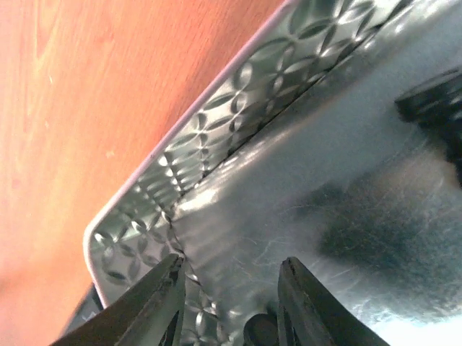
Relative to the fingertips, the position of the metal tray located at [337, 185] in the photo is higher.
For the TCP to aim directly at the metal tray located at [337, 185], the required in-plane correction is 3.4 centimetres right and 2.5 centimetres up.
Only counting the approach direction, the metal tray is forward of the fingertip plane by 1.3 centimetres.
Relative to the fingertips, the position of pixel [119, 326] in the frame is lower.
